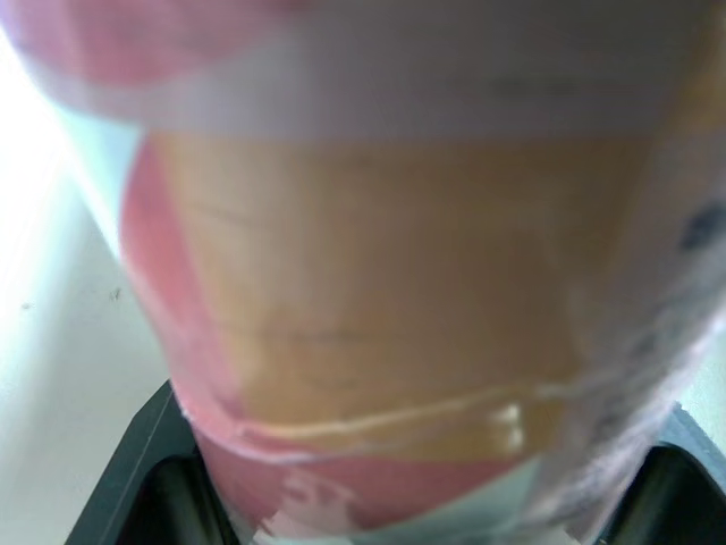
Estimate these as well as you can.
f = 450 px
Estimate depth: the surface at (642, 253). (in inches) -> 3 in.
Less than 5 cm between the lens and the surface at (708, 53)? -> No.
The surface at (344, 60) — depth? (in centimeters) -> 5 cm.
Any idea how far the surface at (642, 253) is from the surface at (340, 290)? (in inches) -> 2 in.
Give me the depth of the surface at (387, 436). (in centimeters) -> 5 cm.
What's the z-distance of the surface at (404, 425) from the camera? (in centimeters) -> 5 cm.
